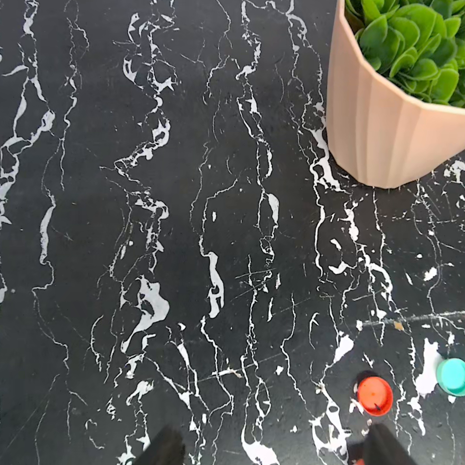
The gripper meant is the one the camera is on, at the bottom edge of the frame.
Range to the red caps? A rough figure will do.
In camera coordinates, the red caps have a depth of 25 cm.
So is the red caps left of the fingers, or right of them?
To center on the red caps, the arm must translate right.
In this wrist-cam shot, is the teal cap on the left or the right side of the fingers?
The lateral correction needed for the teal cap is to the right.
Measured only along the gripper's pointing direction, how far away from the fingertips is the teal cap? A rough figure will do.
The along-axis distance from the fingertips to the teal cap works out to 13 cm.
